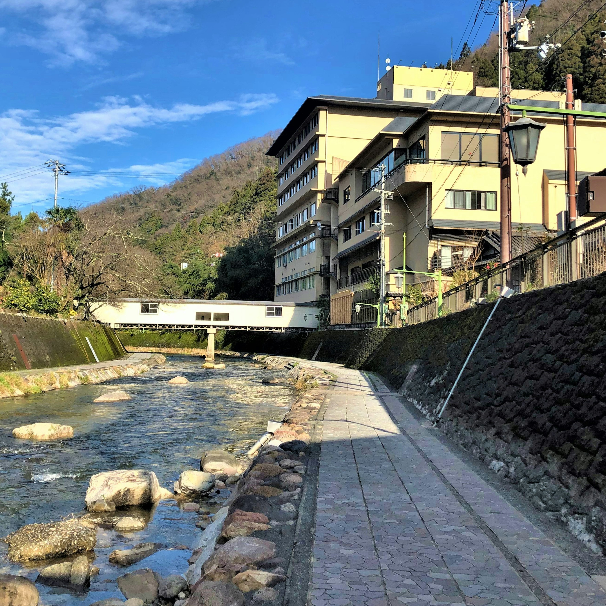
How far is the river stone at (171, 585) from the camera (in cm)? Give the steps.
Endpoints: (158, 586), (187, 586)
Physical size ~ 27.5 cm
Apparent size = 187 - 158 = 29 px
Focal length ~ 650 px
Distance from the camera = focal length * physical size / apparent size = 650 * 27.5 / 29 = 616.4 cm
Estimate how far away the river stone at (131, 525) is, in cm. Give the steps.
Endpoints: (113, 524), (145, 524)
Physical size ~ 40.0 cm
Apparent size = 145 - 113 = 32 px
Distance from the camera = focal length * physical size / apparent size = 650 * 40.0 / 32 = 812.5 cm
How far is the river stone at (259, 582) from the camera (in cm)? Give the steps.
Endpoints: (236, 585), (284, 575)
Physical size ~ 34.7 cm
Apparent size = sqrt((284 - 236)**2 + (585 - 575)**2) = 49 px
Distance from the camera = focal length * physical size / apparent size = 650 * 34.7 / 49 = 460.3 cm
